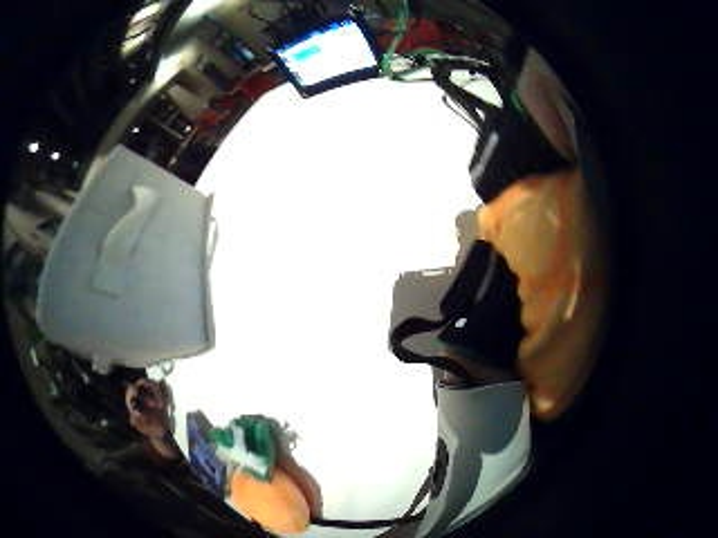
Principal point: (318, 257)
From the camera, how far is the spot at pixel [164, 310]?

123 mm or so.

Measure the straight-line distance from the spot at pixel [164, 310] to the spot at pixel [171, 245].

It's about 71 mm.

In terms of distance to the camera, which is greater: the spot at pixel [171, 245] or the spot at pixel [304, 337]?

The spot at pixel [171, 245] is the farther one.

